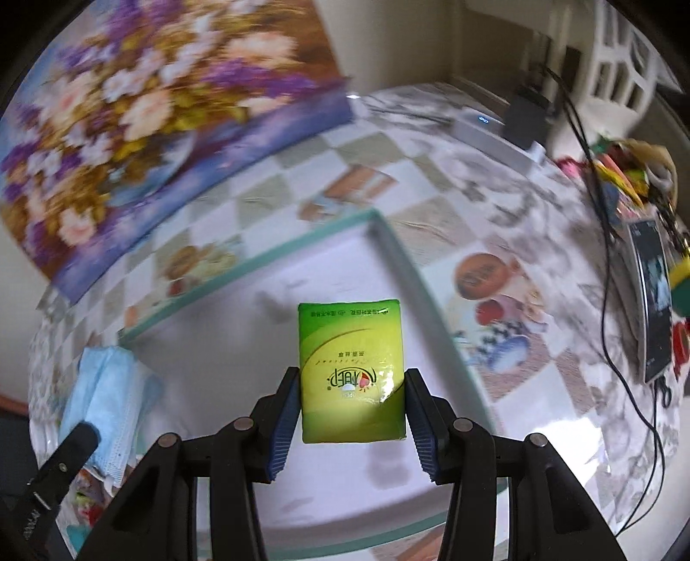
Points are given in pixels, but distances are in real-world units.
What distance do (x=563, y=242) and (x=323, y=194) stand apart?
25.1cm

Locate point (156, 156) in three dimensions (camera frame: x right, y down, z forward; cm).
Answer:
(-24.2, -18.4, 22.8)

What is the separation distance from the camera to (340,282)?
21.3cm

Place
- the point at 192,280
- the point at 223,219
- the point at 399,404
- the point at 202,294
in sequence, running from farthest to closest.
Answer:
the point at 223,219 → the point at 192,280 → the point at 202,294 → the point at 399,404

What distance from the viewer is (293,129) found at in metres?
0.278

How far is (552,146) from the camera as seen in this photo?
0.222 metres

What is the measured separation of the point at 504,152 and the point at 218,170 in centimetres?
35.0

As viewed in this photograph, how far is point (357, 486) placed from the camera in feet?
0.516

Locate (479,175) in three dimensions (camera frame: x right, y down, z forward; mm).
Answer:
(140, -138, 236)

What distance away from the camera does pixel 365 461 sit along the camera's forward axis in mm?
163

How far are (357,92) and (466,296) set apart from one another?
1.196ft

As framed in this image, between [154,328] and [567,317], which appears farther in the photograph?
[154,328]

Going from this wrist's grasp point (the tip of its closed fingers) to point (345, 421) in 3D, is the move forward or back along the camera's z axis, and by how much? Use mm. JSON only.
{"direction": "back", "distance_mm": 26}

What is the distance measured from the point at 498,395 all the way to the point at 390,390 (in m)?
0.115

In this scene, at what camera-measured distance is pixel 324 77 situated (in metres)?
0.237

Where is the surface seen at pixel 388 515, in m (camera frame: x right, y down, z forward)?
(0.028, 0.153, 0.146)

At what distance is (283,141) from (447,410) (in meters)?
0.339

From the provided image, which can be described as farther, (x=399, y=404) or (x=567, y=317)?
(x=567, y=317)

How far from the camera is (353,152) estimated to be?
0.878ft

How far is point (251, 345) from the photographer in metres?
0.206

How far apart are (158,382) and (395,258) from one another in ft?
0.834

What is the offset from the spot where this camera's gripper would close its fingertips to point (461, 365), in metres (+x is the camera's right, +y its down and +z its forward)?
(0.070, 0.003, 0.027)

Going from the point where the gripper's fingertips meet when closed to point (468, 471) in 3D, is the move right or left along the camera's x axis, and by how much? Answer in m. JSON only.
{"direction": "right", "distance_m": 0.030}

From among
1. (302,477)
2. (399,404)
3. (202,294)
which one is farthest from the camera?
(202,294)

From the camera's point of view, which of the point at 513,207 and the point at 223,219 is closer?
the point at 513,207

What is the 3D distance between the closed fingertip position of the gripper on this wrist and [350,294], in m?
0.090

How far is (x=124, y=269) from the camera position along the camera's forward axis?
27.9cm
